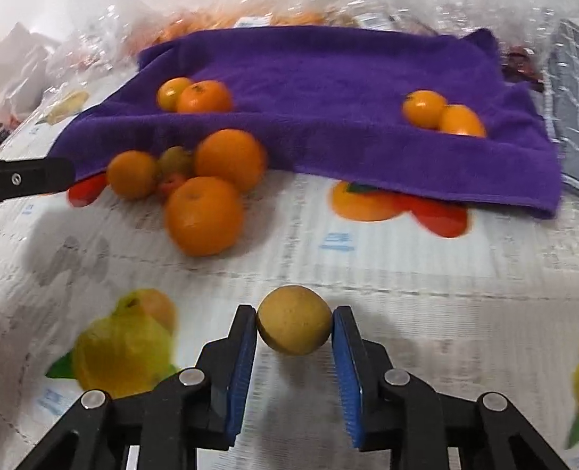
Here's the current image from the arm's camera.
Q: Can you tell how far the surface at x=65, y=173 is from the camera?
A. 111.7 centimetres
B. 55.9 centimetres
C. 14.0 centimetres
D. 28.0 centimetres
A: C. 14.0 centimetres
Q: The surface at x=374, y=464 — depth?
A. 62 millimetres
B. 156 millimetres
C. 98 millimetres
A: C. 98 millimetres
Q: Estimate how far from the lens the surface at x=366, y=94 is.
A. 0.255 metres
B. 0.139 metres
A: A. 0.255 metres
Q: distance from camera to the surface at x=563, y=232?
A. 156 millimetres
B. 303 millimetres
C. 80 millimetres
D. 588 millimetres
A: A. 156 millimetres
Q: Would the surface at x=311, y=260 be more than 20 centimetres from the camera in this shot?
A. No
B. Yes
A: A. No
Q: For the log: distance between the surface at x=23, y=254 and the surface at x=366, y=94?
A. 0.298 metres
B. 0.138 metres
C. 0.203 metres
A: A. 0.298 metres
